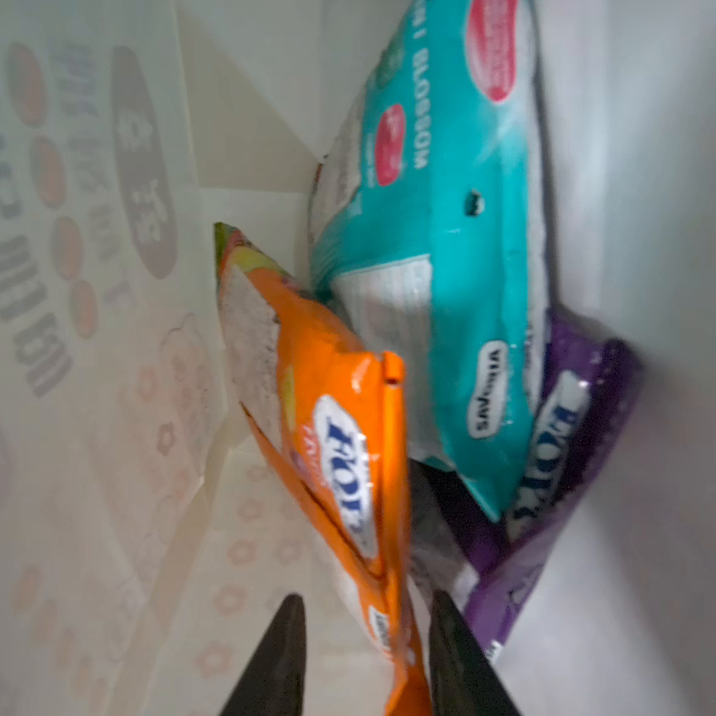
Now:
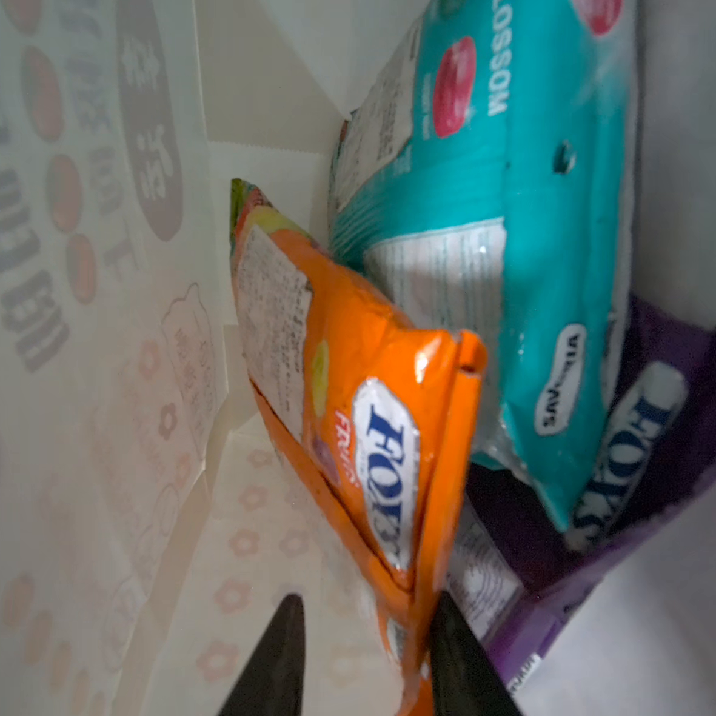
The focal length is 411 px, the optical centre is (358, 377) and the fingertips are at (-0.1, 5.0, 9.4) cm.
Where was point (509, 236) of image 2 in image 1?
[434, 269]
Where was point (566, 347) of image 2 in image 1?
[488, 361]
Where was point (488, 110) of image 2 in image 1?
[415, 164]
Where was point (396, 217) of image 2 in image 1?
[352, 253]
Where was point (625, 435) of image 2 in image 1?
[546, 435]
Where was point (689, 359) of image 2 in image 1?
[589, 367]
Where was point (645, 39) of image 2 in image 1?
[545, 97]
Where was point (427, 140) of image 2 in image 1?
[372, 188]
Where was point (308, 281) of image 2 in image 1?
[276, 314]
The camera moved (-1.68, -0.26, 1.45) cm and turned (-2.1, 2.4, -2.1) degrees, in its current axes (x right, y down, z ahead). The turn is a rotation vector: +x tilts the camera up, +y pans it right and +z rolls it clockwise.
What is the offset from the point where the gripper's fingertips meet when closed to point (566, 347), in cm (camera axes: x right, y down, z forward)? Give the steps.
Match in image 1: (488, 361)
Lens distortion: small
Without the rotation = (488, 361) rotated by (2.1, -2.4, 2.1) degrees = (470, 351)
Parallax in x = 470 − 566 = -96 px
Pixels from centre = 470 − 358 = 112 px
Depth = (focal length × move right − pixels from centre × move ahead) / parallax = (411 × (-1.68) − 112 × 1.45) / (-96) = (-690.48 − 162.4) / (-96) = -852.88 / (-96) = 8.9 cm
Right of the camera = (x − centre x) × depth / focal length = (566 − 358) × 8.9 / 411 = 4.5 cm
Down from the camera = (y − centre y) × depth / focal length = (347 − 377) × 8.9 / 411 = -0.6 cm
From the fingertips = (right, down, depth) − fingertips = (4.5, -0.6, 8.9) − (-0.1, 5.0, 9.4) = (4.6, -5.6, -0.5) cm
Between the fingers? no
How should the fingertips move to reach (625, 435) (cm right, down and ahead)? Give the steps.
Match in image 1: (546, 435)
Lens distortion: small
Without the rotation = (546, 435) rotated by (2.1, -2.4, 2.1) degrees = (523, 425)
Parallax in x = 523 − 625 = -102 px
Pixels from centre = 523 − 358 = 165 px
Depth = (focal length × move right − pixels from centre × move ahead) / parallax = (411 × (-1.68) − 165 × 1.45) / (-102) = (-690.48 − 239.25) / (-102) = -929.73 / (-102) = 9.1 cm
Right of the camera = (x − centre x) × depth / focal length = (625 − 358) × 9.1 / 411 = 5.9 cm
Down from the camera = (y − centre y) × depth / focal length = (435 − 377) × 9.1 / 411 = 1.3 cm
From the fingertips = (right, down, depth) − fingertips = (5.9, 1.3, 9.1) − (-0.1, 5.0, 9.4) = (6.0, -3.7, -0.3) cm
Between the fingers? no
